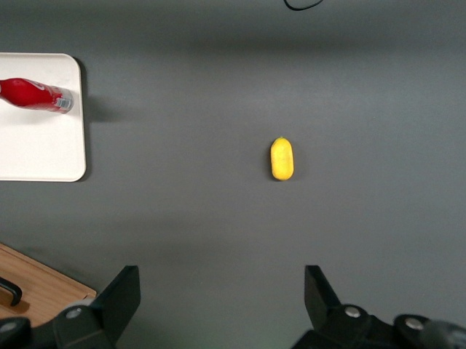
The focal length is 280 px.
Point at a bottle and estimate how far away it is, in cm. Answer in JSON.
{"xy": [26, 94], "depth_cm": 46.8}
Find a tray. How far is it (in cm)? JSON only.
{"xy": [41, 141], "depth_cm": 59.9}
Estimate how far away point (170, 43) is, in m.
0.570
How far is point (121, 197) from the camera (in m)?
0.615
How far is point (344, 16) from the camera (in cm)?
56.0
